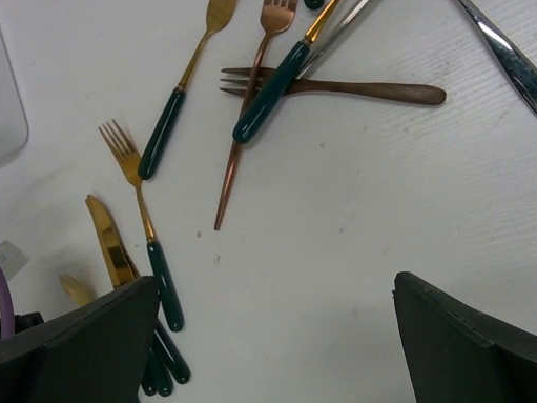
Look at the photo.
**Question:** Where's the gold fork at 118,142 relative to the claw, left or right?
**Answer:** The answer is left.

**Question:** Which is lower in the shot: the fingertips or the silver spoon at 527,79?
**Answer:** The fingertips are lower in the shot.

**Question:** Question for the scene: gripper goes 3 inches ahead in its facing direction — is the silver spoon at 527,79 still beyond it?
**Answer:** Yes

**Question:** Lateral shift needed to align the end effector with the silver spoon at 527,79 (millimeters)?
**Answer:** 145 millimeters to the right or so.

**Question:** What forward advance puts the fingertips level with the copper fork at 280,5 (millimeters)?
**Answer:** Still 234 millimeters.

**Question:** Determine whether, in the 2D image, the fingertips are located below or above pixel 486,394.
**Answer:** In the 2D image, the fingertips are above pixel 486,394.

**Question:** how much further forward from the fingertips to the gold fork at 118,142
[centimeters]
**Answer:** The gold fork at 118,142: 21.8 centimeters.

